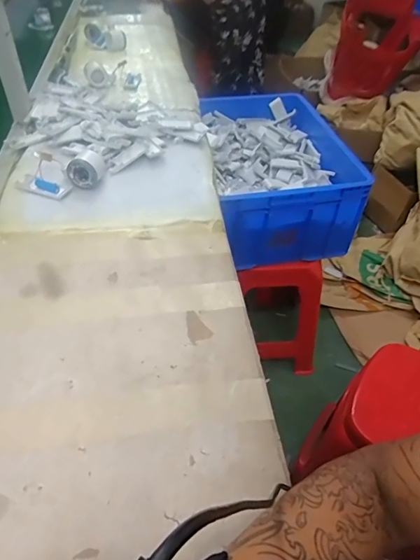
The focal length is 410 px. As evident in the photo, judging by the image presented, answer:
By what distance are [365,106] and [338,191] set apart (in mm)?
1380

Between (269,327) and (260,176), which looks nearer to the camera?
(260,176)

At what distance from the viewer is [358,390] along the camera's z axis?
0.794 m

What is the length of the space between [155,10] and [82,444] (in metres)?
1.798

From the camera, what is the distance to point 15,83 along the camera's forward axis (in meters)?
0.910

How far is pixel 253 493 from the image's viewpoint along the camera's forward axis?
1.350ft

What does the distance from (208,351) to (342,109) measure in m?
1.876

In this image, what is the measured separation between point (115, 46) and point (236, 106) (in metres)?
0.454

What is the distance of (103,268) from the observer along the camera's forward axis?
2.037 ft

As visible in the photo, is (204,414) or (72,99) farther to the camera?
(72,99)

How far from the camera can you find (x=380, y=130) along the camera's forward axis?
193.6cm

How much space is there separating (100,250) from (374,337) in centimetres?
109.6

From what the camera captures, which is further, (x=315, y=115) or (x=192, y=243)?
(x=315, y=115)

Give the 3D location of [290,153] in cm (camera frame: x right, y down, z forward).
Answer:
(22.1, -34.8, 113.2)

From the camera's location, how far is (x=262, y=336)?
1.513 meters

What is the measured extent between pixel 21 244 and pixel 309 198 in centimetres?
58.8

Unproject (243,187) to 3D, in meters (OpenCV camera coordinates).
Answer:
(0.085, -0.230, 1.023)

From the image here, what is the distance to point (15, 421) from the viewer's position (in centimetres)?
45.4

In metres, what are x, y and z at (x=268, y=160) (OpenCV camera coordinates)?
(0.163, -0.333, 1.146)

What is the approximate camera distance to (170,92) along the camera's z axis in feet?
3.478

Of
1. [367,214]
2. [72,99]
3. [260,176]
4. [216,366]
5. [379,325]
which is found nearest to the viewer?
[216,366]

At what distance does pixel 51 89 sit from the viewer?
103.8 centimetres

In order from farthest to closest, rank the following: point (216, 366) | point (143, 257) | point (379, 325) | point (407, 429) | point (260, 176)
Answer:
point (379, 325) → point (260, 176) → point (407, 429) → point (143, 257) → point (216, 366)
